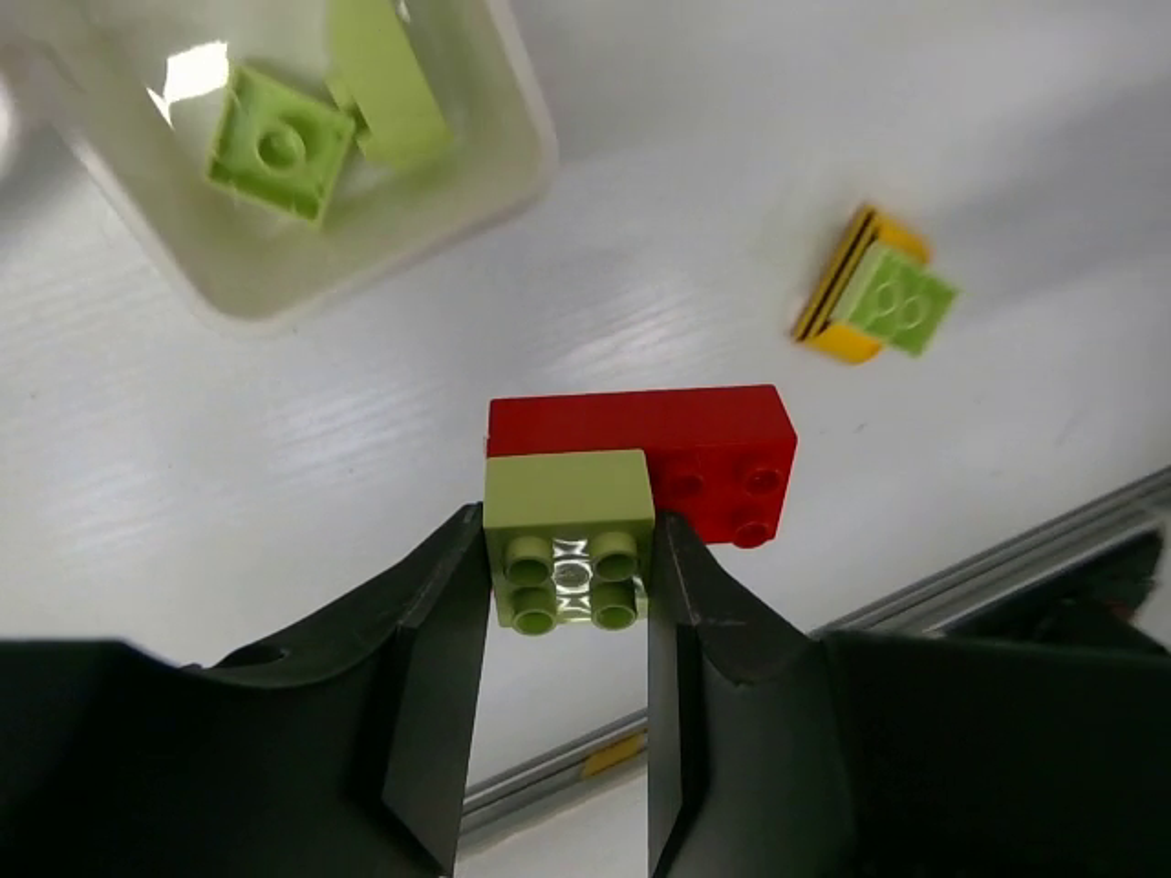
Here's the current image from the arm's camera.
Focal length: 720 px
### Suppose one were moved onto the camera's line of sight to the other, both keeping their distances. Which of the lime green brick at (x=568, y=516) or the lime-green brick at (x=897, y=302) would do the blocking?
the lime green brick

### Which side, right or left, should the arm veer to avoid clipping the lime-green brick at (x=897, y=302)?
left

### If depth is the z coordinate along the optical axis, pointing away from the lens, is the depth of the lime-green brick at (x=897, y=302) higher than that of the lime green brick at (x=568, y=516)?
yes

